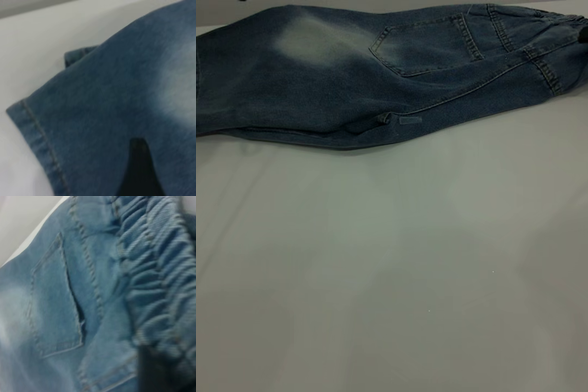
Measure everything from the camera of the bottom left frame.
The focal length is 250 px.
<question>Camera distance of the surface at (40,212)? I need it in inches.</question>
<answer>Around 17.3 in</answer>
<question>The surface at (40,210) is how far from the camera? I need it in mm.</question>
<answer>Around 437 mm</answer>
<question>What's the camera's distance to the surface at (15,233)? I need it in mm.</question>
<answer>Around 518 mm</answer>
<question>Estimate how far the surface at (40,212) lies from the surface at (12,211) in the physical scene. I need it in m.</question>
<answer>Around 0.050 m</answer>
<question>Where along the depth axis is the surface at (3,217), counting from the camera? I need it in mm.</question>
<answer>Around 459 mm</answer>
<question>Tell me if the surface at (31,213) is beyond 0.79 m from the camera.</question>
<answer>No</answer>
